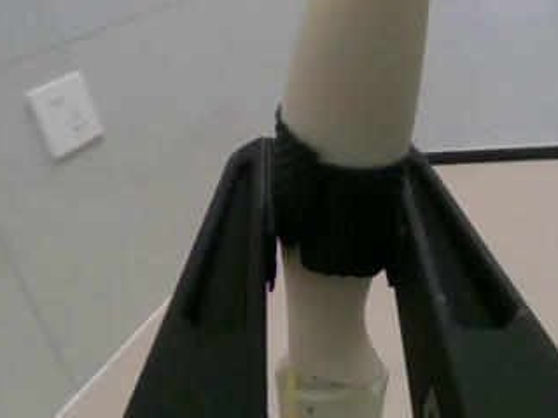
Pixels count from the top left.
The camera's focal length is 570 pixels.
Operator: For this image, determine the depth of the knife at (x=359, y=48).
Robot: Somewhere near 8.8 centimetres.
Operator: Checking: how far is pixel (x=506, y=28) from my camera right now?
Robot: I'd estimate 182.4 centimetres.
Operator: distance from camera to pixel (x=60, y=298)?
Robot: 67.4 centimetres or so.
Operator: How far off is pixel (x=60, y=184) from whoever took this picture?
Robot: It's roughly 65.0 centimetres from the lens.
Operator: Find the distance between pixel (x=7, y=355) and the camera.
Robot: 62.8 centimetres.
